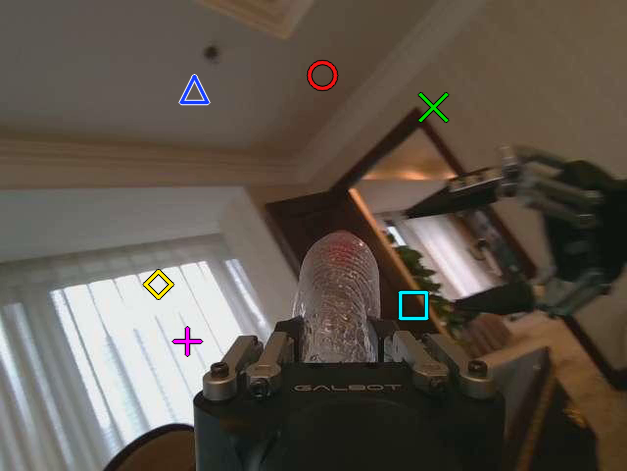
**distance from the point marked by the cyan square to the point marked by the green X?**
Close to 1.27 m.

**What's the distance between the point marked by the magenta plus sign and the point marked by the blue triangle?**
Around 1.62 m.

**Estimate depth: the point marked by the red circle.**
I'd estimate 2.36 m.

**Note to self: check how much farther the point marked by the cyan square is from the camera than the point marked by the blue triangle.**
Around 0.60 m, I think.

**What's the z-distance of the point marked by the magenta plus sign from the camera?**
Maybe 2.62 m.

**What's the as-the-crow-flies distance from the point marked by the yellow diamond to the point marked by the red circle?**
About 1.80 m, straight-line.

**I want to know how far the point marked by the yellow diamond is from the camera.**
It's about 2.75 m away.

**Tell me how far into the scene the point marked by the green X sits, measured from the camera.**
Roughly 2.36 m.

